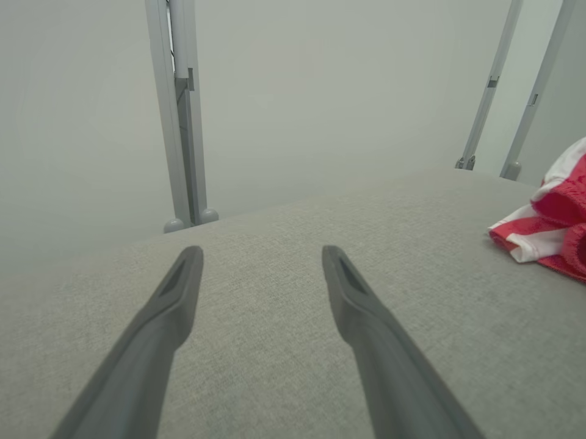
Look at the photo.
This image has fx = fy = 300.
Find the depth of the spot at pixel column 337, row 88. Use centimetres. A rough figure will do.
67 centimetres
camera to the table seen at column 426, row 274 distance pls
Use centimetres. A rough figure will do.
23 centimetres
What's the camera's distance to the spot at pixel column 412, row 192? Use centimetres. A rough figure will do.
41 centimetres
Depth to the spot at pixel column 283, row 36, please. Use centimetres. A rough figure will do.
56 centimetres
The spot at pixel column 449, row 86 or the spot at pixel column 277, row 27: which one is farther away from the camera?
the spot at pixel column 449, row 86
